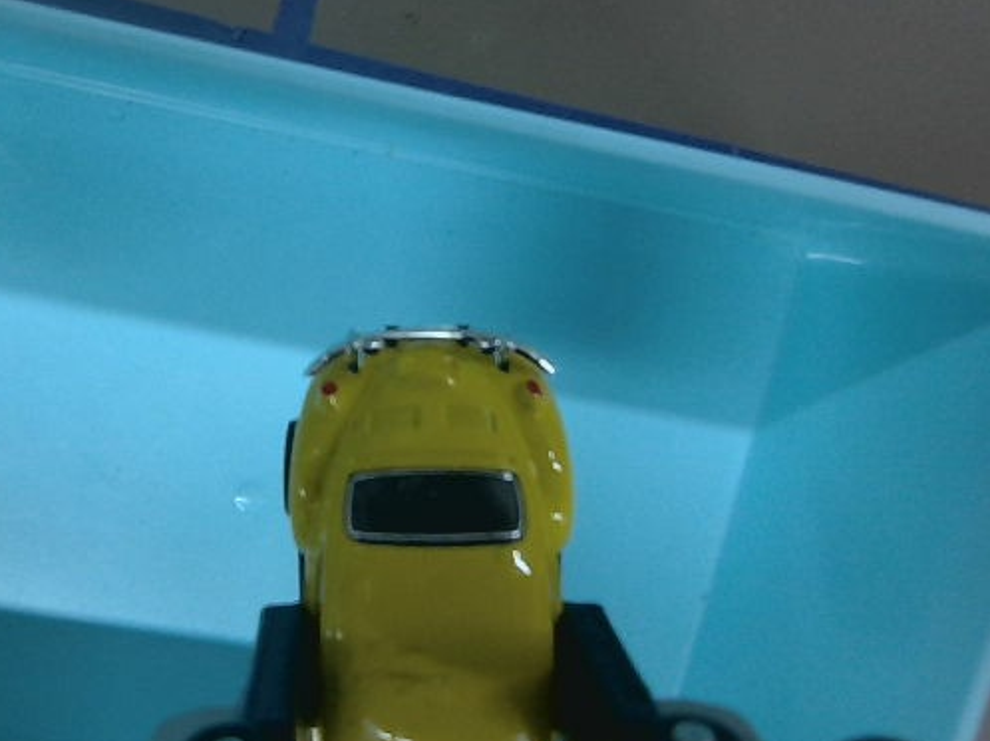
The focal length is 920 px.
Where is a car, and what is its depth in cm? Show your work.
Location: (430, 483)
Edge pixels: (301, 565), (559, 565)
Apparent size = 559 - 301 = 258 px
Actual size: about 4.0 cm
Depth = focal length * actual size / apparent size = 920 * 4.0 / 258 = 14.3 cm
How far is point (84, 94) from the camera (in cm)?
25.5
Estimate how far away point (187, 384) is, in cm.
27.2
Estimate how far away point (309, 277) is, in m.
0.268
